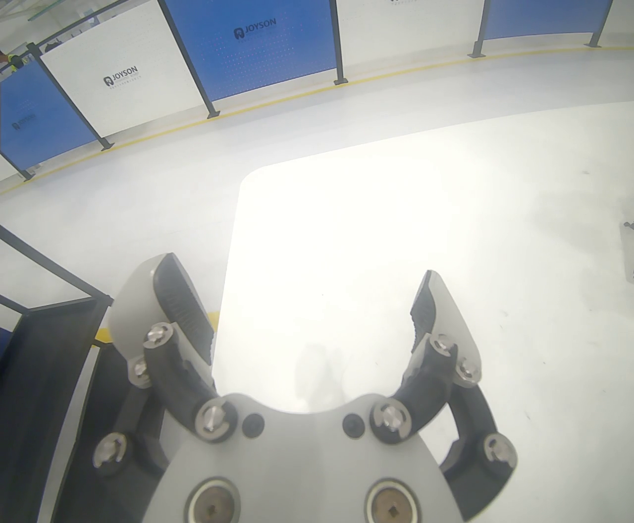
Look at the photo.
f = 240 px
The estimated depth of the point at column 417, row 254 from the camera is 0.29 m.
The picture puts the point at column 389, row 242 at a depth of 0.31 m.
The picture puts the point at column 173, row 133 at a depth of 2.73 m.
